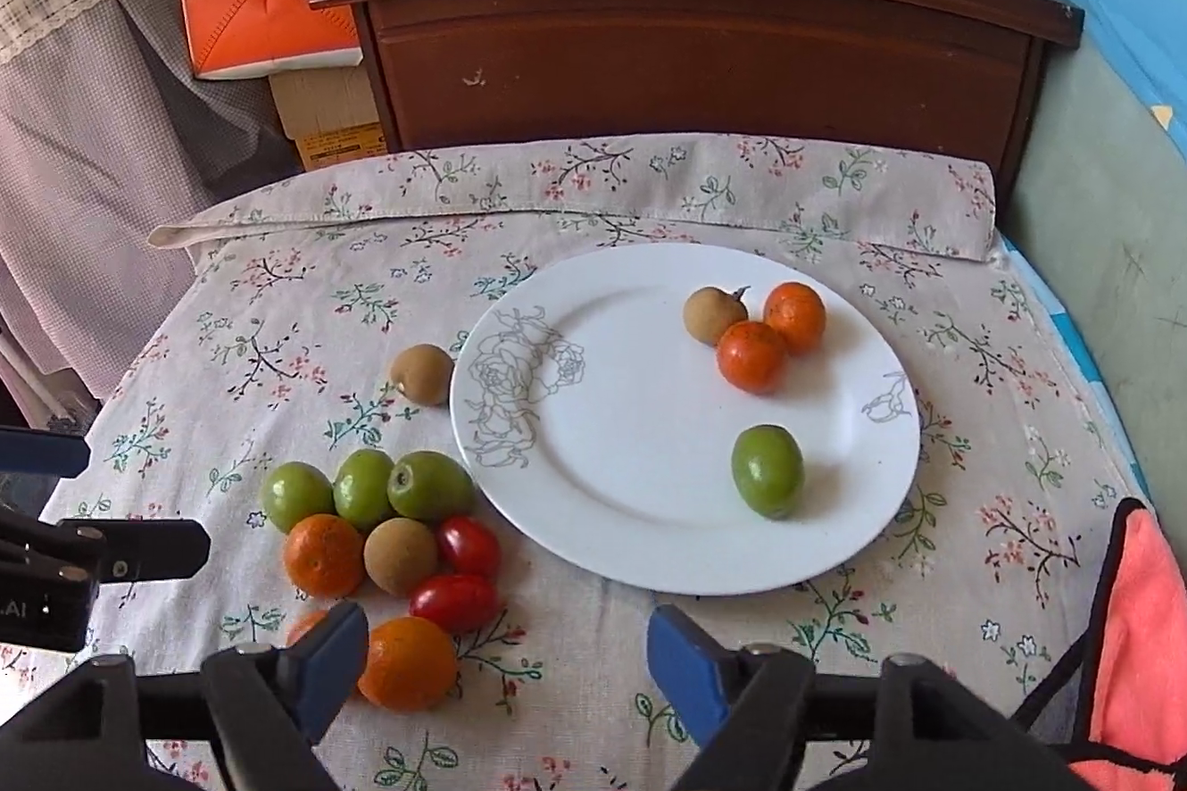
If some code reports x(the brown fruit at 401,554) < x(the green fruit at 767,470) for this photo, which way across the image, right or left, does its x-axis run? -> right
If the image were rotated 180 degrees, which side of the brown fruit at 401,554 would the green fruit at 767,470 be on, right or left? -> left
